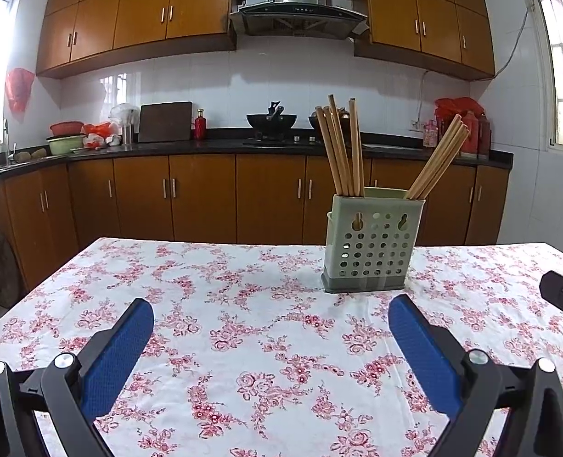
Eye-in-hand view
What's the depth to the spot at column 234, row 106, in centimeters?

183.1 centimeters

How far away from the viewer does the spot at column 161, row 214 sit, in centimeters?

149.6 centimeters

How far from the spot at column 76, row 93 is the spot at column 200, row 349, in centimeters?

248.8 centimeters

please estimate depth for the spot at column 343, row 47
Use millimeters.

1714 millimeters

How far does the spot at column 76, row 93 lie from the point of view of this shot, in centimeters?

169.5 centimeters

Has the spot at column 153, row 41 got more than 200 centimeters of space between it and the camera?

No

